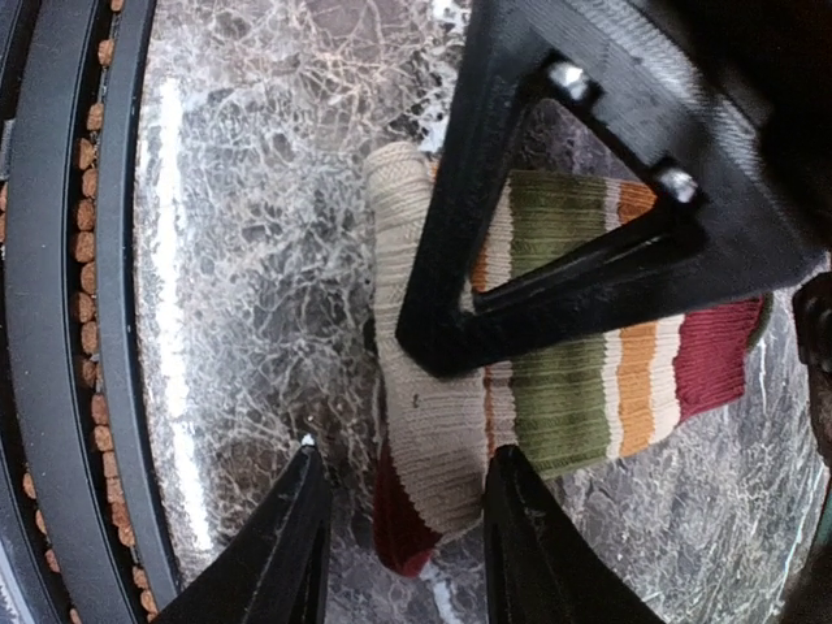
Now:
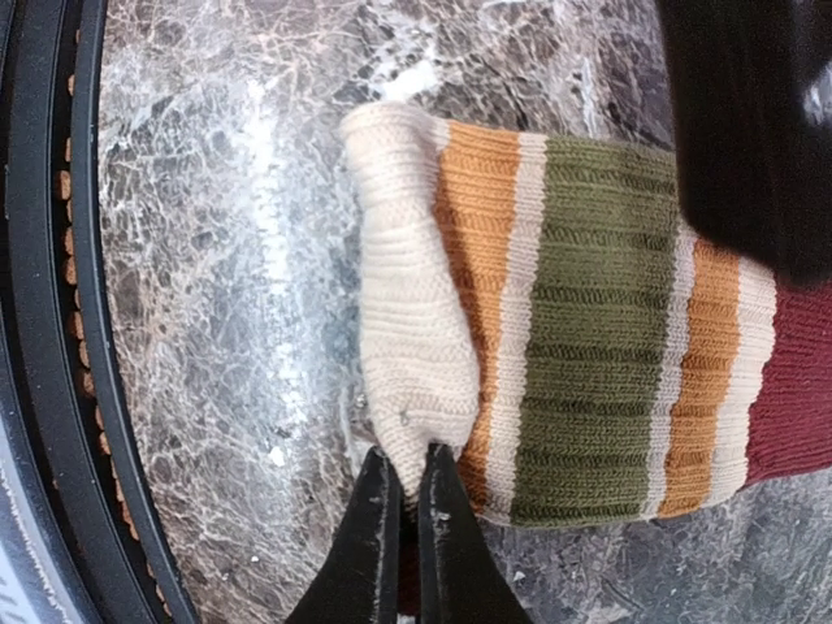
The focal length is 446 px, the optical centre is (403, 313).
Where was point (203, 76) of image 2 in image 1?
[267, 77]
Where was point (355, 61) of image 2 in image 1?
[409, 98]
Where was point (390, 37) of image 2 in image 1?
[438, 84]
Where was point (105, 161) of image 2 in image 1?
[147, 137]
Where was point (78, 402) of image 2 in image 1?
[76, 391]
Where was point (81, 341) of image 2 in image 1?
[85, 324]
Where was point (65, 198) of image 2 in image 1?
[83, 167]
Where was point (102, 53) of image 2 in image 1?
[151, 27]
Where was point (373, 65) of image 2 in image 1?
[424, 105]
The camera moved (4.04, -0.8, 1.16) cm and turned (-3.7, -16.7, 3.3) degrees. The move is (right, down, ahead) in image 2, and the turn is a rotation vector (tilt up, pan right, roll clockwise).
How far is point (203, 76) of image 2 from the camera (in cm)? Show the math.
Match in image 1: (267, 77)
Lens distortion: too large to triangulate
Depth by eye ≈ 9.2 cm
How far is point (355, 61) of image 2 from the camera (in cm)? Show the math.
Match in image 1: (409, 98)
Lens distortion: too large to triangulate
Depth by eye ≈ 9.1 cm
